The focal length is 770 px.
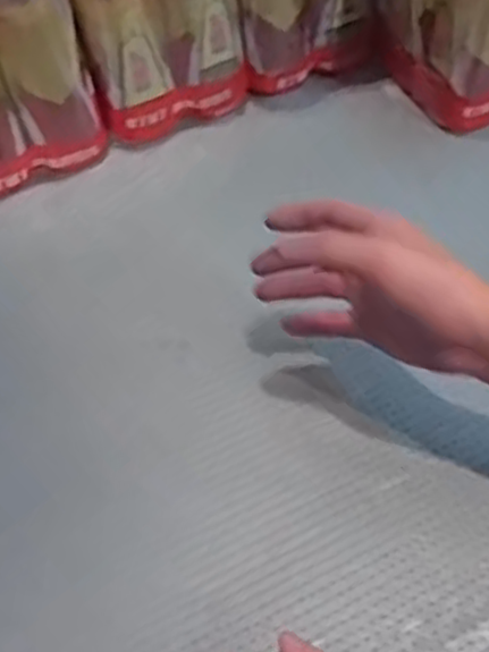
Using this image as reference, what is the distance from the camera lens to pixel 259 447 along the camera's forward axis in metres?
0.521

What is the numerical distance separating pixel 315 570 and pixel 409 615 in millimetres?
63

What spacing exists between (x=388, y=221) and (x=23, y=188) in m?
0.368

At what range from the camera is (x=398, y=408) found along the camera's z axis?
0.533 m

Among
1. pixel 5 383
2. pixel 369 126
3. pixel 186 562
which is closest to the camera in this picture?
pixel 186 562

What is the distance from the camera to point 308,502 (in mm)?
491

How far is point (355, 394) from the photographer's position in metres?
0.540

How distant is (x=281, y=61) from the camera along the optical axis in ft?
2.409

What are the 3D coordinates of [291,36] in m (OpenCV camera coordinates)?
(0.043, -0.250, 0.722)

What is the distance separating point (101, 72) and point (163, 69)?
0.167 feet

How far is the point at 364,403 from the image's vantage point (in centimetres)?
53.6

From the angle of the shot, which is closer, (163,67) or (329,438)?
(329,438)

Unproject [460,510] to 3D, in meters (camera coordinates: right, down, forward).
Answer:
(0.140, 0.120, 0.479)

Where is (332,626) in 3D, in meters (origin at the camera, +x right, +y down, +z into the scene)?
(0.053, 0.180, 0.438)

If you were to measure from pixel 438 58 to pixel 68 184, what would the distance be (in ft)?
1.078

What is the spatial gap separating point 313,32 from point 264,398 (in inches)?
14.24

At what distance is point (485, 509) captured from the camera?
477mm

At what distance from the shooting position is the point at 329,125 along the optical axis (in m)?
0.725

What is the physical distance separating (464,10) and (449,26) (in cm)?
2.2

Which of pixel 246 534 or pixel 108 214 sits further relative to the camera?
pixel 108 214

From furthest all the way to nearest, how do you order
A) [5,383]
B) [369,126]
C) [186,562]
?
[369,126] > [5,383] > [186,562]

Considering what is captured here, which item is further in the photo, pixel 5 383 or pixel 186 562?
pixel 5 383

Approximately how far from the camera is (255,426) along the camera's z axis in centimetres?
53.0
